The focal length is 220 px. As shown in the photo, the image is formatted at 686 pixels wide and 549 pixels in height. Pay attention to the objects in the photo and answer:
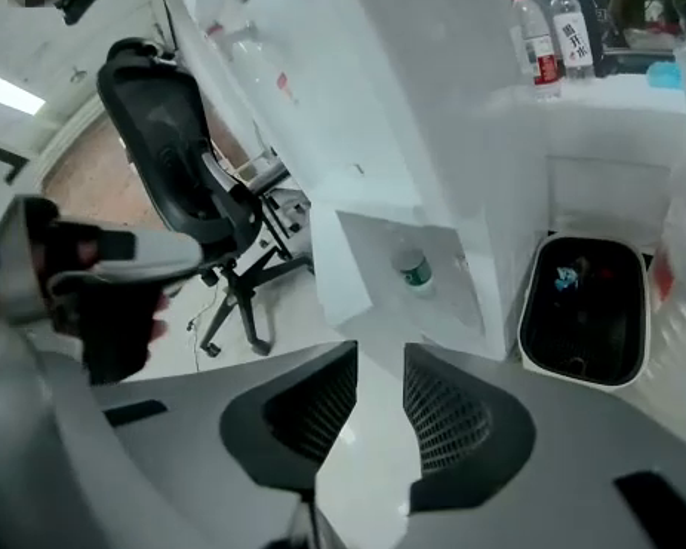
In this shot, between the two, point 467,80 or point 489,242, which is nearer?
point 467,80

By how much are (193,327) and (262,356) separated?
2.751ft

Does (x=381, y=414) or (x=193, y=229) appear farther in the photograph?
(x=193, y=229)

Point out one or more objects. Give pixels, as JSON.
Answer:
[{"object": "black bin", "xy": [588, 309]}]

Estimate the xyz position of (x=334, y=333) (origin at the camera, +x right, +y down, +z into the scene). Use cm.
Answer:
(-3.1, 19.2, 74.1)

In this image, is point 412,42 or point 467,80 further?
point 467,80

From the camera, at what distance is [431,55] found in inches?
3.56

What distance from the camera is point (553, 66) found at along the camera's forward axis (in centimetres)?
17.4

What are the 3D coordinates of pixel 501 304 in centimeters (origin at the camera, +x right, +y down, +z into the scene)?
(20.4, 4.7, 25.0)

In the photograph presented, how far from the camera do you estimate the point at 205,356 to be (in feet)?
3.539

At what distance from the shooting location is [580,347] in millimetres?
217

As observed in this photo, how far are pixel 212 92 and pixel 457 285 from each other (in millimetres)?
3068

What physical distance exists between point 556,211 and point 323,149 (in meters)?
0.464

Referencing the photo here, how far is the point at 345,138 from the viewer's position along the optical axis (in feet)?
0.700

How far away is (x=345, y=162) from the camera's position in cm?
25.1

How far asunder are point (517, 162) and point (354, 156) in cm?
19.4

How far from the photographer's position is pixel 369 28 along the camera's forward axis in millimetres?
73

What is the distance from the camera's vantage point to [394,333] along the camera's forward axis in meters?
0.598
